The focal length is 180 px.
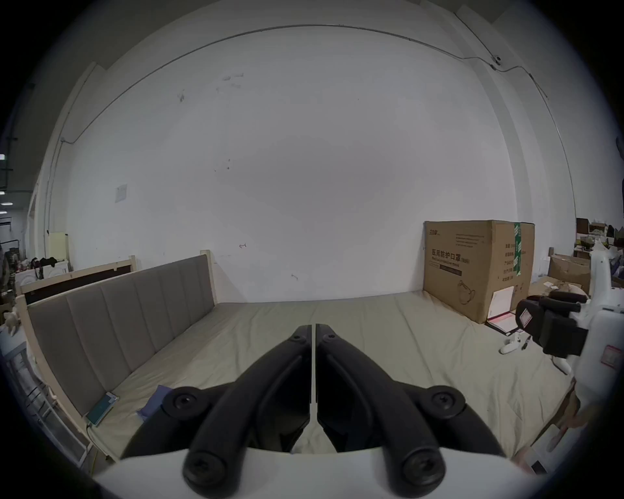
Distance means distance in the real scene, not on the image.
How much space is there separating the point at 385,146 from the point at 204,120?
54.81 inches

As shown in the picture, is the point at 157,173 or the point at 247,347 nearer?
the point at 247,347

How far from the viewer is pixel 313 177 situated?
1123mm

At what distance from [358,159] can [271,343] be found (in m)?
1.176

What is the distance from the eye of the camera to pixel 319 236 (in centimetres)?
116.3

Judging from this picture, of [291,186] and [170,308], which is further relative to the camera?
[291,186]

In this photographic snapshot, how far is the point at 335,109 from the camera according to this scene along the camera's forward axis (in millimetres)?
1066

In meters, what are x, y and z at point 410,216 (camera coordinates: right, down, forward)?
(0.683, -0.236, 1.150)

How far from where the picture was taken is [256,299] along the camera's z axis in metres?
1.199

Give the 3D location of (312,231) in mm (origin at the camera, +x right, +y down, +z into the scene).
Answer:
(0, -121, 1160)

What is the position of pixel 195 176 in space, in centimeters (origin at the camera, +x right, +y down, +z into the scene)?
(-84.7, -53.8, 110.7)

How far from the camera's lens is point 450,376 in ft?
1.232

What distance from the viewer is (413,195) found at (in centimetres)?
113.1

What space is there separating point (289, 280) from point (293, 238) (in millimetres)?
272

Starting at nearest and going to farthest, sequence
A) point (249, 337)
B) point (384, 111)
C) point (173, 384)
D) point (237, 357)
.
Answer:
point (173, 384) → point (237, 357) → point (249, 337) → point (384, 111)

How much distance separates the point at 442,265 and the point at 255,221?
122.5cm

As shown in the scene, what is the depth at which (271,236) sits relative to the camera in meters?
1.162

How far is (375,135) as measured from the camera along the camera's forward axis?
1085mm

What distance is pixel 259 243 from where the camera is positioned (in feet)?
3.822

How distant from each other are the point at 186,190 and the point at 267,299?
997mm

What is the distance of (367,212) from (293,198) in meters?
0.483

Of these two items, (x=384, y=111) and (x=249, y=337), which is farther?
(x=384, y=111)

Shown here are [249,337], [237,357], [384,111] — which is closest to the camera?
[237,357]
